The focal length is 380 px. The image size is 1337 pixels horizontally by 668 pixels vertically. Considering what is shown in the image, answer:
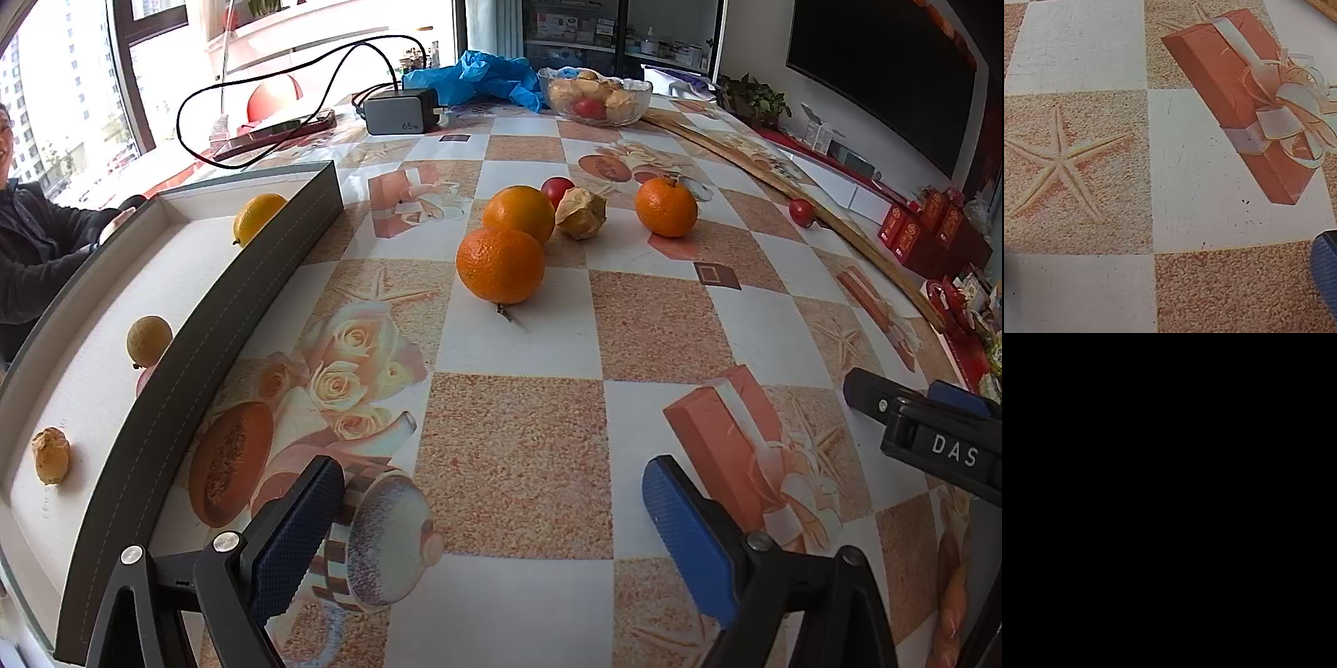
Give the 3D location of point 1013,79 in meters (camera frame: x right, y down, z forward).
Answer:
(-0.066, -0.036, 0.146)

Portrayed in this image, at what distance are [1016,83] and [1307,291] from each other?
136mm

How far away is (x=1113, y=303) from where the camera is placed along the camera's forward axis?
106 millimetres

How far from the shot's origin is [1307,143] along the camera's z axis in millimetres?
135

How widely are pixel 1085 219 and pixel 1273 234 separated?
0.061 metres

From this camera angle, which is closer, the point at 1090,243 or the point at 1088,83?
the point at 1090,243

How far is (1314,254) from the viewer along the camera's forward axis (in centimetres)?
11.0

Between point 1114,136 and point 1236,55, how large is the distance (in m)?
0.066

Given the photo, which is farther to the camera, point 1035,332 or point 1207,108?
point 1207,108

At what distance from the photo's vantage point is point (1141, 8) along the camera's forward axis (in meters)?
0.172

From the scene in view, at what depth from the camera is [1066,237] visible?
115 millimetres

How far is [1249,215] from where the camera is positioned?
0.398 ft

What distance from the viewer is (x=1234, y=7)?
0.175 meters

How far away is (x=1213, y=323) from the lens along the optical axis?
10.4 centimetres

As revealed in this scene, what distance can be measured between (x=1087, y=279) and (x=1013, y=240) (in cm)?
2.8

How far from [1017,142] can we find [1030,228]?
3.5cm

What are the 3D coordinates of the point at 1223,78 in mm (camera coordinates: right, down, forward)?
(22, -36, 150)

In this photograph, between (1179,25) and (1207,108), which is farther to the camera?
(1179,25)

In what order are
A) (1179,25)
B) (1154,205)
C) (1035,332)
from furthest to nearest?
(1179,25) > (1154,205) > (1035,332)

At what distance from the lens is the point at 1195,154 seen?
0.132m

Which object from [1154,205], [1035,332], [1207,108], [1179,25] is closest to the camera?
[1035,332]

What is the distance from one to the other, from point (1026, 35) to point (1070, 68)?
35mm

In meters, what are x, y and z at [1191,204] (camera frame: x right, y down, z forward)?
(0.007, 0.012, 0.123)
